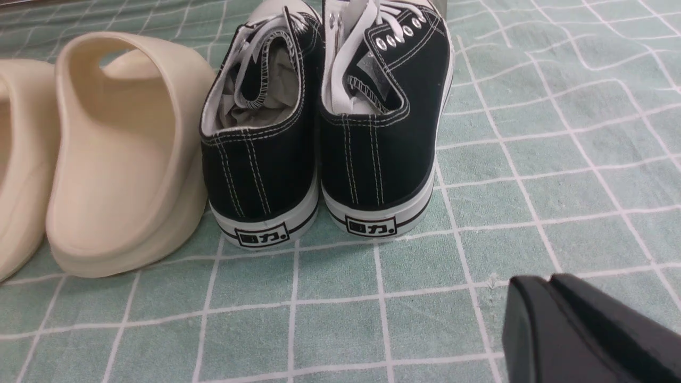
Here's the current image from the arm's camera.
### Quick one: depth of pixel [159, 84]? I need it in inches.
16.4 in

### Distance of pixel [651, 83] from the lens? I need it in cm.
37.8 cm

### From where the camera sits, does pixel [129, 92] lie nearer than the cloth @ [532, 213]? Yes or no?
no

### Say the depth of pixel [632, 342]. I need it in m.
0.083 m

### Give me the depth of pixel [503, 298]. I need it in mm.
259 mm

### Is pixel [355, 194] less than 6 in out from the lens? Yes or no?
no

